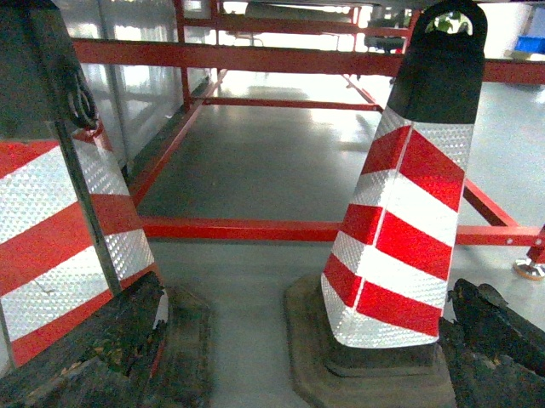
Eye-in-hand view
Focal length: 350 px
What distance is pixel (x=134, y=145) from the camera at? Report lengths in centimetres. A rough figure will do.
about 134 centimeters
Depth comparison between pixel (x=30, y=57) and pixel (x=44, y=197): which is farther?
pixel (x=44, y=197)
depth from camera for pixel (x=446, y=138)
Report lengths in centimetres. A rough figure will do.
about 49 centimeters
Report the depth value at pixel (x=11, y=287). Report lengths in centimetres. A rough figure will do.
about 45 centimeters
Depth estimate for pixel (x=396, y=132), please. Report lengths in centimetres. A rough figure will do.
about 50 centimeters
Determine whether pixel (x=40, y=272) is located at a distance greater than 80 centimeters from the camera.
no
What is the distance between pixel (x=11, y=287) and pixel (x=446, y=138), measured point to point? Report lengths in centimetres. A rough figure will do.
about 62 centimeters
